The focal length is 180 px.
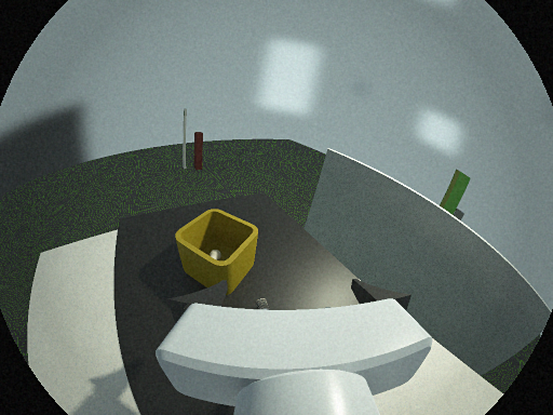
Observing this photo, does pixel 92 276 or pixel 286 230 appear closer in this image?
pixel 92 276

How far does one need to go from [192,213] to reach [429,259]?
698 millimetres

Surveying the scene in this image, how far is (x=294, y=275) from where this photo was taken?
11.88 inches

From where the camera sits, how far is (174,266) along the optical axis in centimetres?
26.4

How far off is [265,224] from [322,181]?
15.26 inches

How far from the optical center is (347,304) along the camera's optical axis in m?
0.26

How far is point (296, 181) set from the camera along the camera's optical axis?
9.496 ft

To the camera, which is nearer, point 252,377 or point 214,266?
point 252,377

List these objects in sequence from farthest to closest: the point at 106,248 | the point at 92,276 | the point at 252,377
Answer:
the point at 106,248 > the point at 92,276 > the point at 252,377

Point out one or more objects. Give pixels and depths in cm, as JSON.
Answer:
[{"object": "bin", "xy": [220, 238], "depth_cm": 32.4}]

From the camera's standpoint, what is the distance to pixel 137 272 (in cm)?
23.0

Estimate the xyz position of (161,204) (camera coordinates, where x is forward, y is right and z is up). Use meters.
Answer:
(1.742, -1.266, 0.030)

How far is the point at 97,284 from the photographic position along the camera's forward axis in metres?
0.18

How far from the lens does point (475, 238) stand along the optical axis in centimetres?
29.2

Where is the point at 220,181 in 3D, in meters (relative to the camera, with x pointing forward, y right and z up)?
(2.448, -0.773, 0.368)

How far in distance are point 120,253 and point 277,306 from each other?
0.30m

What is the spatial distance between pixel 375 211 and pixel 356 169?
0.16m

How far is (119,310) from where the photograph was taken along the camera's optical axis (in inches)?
6.49
